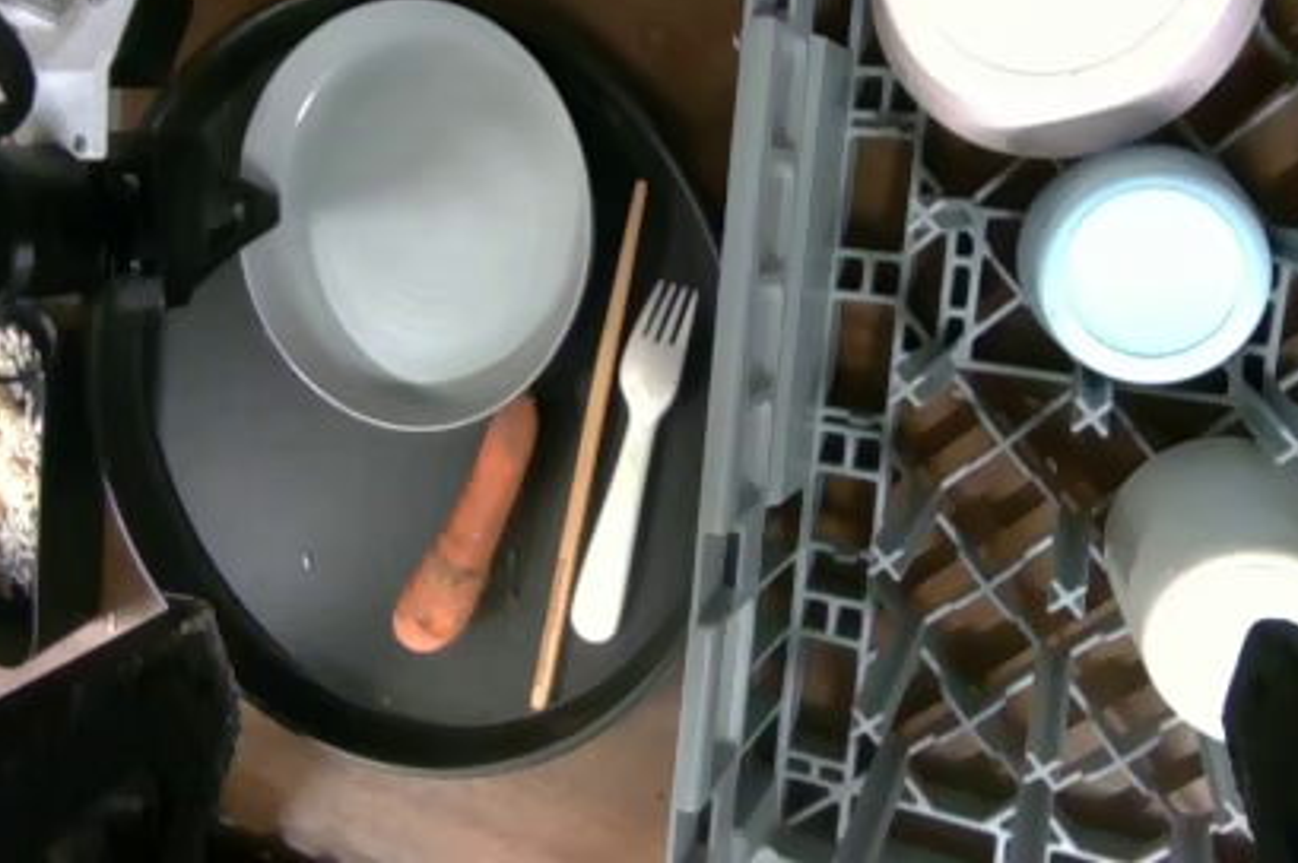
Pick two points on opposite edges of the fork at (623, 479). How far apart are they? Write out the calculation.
True size ≈ 16.2 cm
Edges: (584, 640), (672, 283)
Size in the image = √((672 − 584)² + (640 − 283)²) = 368 px
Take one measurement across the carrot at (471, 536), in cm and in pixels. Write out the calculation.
True size ≈ 12.0 cm
Edges: (416, 647), (535, 409)
Size in the image = √((535 − 416)² + (647 − 409)²) = 266 px
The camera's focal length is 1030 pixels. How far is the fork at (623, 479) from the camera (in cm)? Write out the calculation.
Distance from the camera = focal length × true size ÷ size in the image = 1030 × 16.2 ÷ 368 = 45.3 cm
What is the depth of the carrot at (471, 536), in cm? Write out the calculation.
Distance from the camera = focal length × true size ÷ size in the image = 1030 × 12.0 ÷ 266 = 46.5 cm
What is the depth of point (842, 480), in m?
0.405
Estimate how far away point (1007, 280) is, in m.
0.362
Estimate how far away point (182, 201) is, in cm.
38.2
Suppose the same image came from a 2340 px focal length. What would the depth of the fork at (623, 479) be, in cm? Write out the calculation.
Distance from the camera = focal length × true size ÷ size in the image = 2340 × 16.2 ÷ 368 = 103.0 cm
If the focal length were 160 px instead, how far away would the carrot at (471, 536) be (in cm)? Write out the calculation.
Distance from the camera = focal length × true size ÷ size in the image = 160 × 12.0 ÷ 266 = 7.2 cm
